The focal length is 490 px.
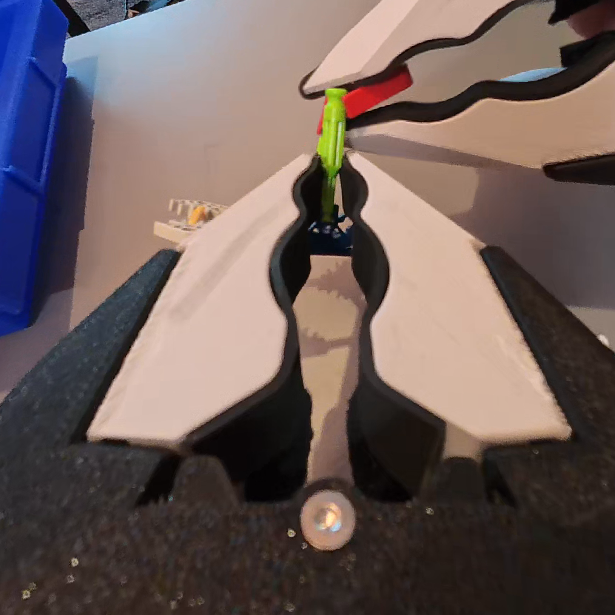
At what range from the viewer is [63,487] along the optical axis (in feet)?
0.216

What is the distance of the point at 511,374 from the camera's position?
73 millimetres

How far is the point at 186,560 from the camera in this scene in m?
0.055

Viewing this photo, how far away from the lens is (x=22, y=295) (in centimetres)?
21.9

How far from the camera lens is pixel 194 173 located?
25.3cm

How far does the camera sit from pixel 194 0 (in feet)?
1.010

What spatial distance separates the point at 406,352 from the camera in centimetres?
7.7

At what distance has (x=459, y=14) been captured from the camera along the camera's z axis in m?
0.103
